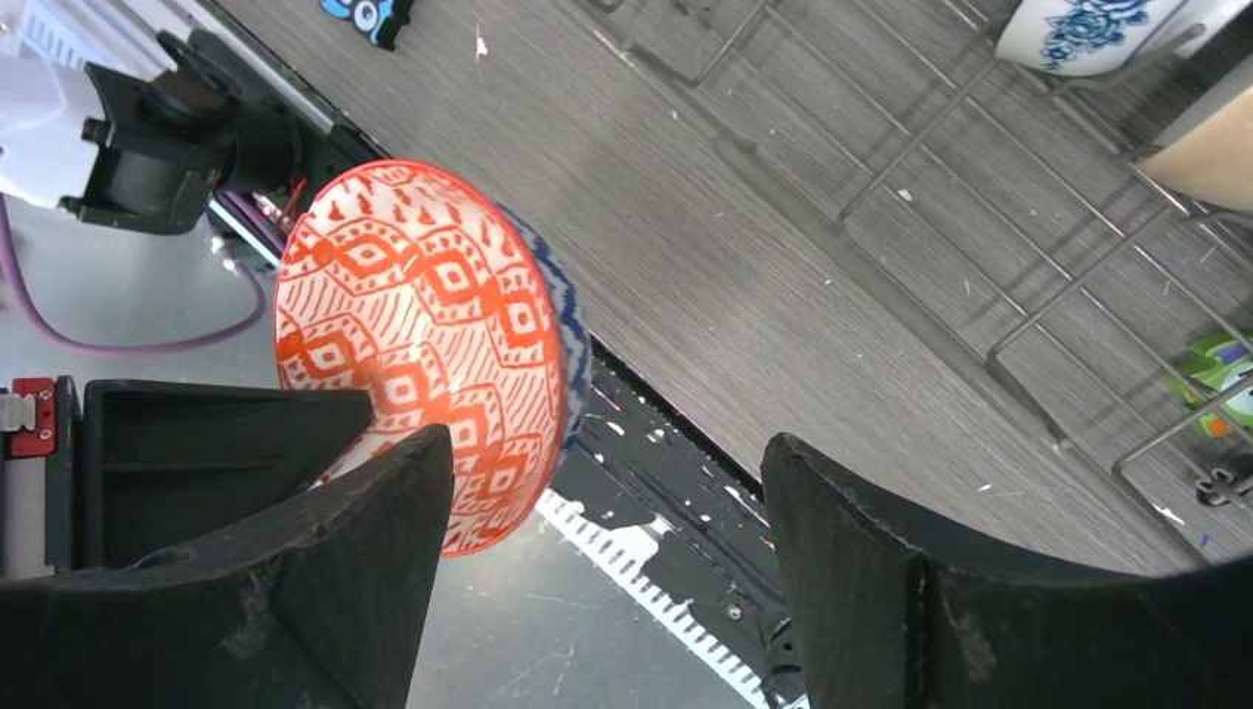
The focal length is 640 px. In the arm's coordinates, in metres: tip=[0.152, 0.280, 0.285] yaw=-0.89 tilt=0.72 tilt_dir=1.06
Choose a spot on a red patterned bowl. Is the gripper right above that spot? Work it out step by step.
Red patterned bowl: pixel (415, 321)
Going straight down, the gripper lands at: (742, 303)
Offset right in the picture ≈ -0.093 m
Offset up in the picture ≈ 0.014 m, ignoring height (the point only appears below the landing spot because of the viewpoint)
Picture right, in the arm's axes = (cos(yaw), sin(yaw)) = (cos(-0.89), sin(-0.89)) = (0.629, -0.777)
Picture up, in the arm's axes = (-sin(yaw), cos(yaw)) = (0.777, 0.629)
Move = offset right × picture right + offset up × picture up = -0.093 × (0.629, -0.777) + 0.014 × (0.777, 0.629) = (-0.048, 0.081) m
Goal = tip + move = (0.152, 0.280) + (-0.048, 0.081) = (0.104, 0.361) m
Distance to move = √((-0.048)² + 0.081²) = 0.094 m
Lined up (within 0.02 m)? 0.094 ≥ 0.02, so no
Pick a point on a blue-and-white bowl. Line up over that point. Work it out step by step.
Blue-and-white bowl: pixel (1071, 37)
Going straight down, the gripper lands at: (742, 303)
Offset right in the picture ≈ 0.132 m
Offset up in the picture ≈ 0.120 m
Picture right, in the arm's axes = (cos(yaw), sin(yaw)) = (cos(-0.89), sin(-0.89)) = (0.629, -0.777)
Picture up, in the arm's axes = (-sin(yaw), cos(yaw)) = (0.777, 0.629)
Move = offset right × picture right + offset up × picture up = 0.132 × (0.629, -0.777) + 0.120 × (0.777, 0.629) = (0.176, -0.027) m
Goal = tip + move = (0.152, 0.280) + (0.176, -0.027) = (0.328, 0.253) m
Distance to move = √(0.176² + (-0.027)²) = 0.178 m
Lined up before the move (within 0.02 m)? 0.178 ≥ 0.02, so no
